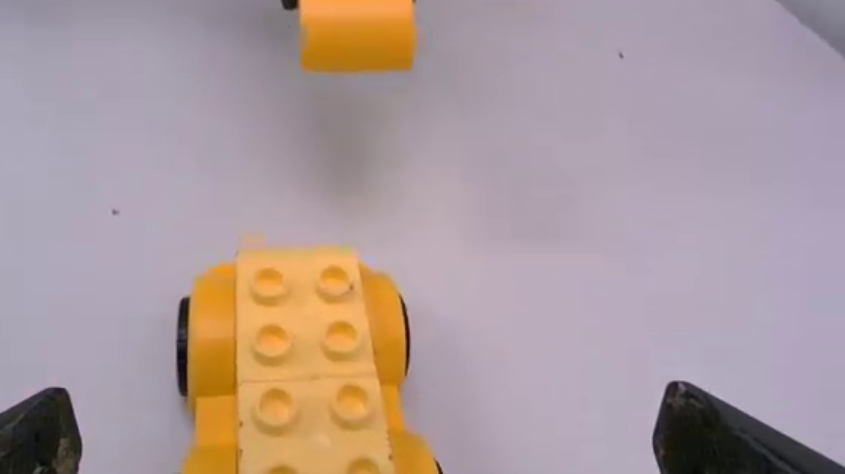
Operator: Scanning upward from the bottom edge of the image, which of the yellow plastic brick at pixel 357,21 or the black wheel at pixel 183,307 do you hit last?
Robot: the yellow plastic brick
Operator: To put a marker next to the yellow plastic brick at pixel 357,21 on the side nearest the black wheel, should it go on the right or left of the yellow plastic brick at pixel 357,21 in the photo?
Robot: left
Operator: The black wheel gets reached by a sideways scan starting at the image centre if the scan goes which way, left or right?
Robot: left
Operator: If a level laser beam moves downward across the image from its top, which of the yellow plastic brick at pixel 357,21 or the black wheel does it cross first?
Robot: the yellow plastic brick
